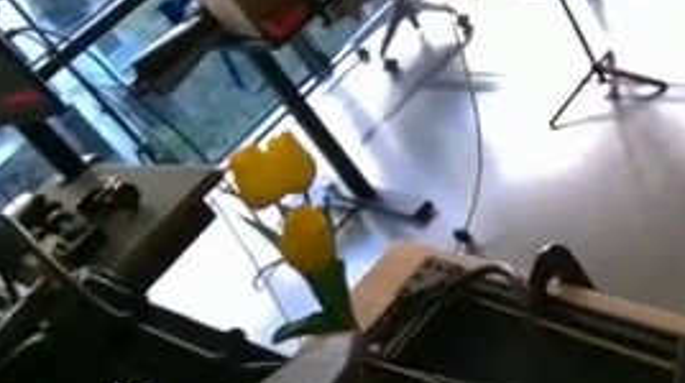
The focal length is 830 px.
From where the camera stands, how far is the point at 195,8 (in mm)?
2780

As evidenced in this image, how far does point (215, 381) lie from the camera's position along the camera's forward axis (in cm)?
43.7

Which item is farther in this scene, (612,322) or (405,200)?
(405,200)

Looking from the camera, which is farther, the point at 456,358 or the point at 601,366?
the point at 456,358

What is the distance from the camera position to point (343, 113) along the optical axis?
390.0cm

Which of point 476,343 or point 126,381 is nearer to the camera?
point 126,381

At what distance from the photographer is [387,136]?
3486 mm

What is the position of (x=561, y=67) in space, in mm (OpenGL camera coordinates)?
(823, 465, -3052)

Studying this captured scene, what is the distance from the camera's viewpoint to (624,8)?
3.117 m

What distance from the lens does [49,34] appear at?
11.786ft

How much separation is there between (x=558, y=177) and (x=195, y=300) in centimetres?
141.3

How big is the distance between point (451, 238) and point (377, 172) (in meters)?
0.737

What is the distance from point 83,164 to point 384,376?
1.238 meters

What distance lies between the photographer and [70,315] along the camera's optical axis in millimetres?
472

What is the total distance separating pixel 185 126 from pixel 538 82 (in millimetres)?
1492

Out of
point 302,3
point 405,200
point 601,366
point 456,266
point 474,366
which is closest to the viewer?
point 601,366

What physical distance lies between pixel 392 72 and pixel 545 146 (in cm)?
136.2

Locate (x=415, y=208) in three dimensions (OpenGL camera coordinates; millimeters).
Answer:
(261, -59, -2882)

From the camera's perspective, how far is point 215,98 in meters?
3.655

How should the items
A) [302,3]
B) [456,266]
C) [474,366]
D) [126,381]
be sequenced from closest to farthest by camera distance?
[126,381]
[474,366]
[456,266]
[302,3]

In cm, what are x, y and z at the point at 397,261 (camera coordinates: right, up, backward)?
(6.9, -8.5, -100.4)

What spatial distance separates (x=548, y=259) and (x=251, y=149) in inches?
13.62

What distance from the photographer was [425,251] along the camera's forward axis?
0.982m
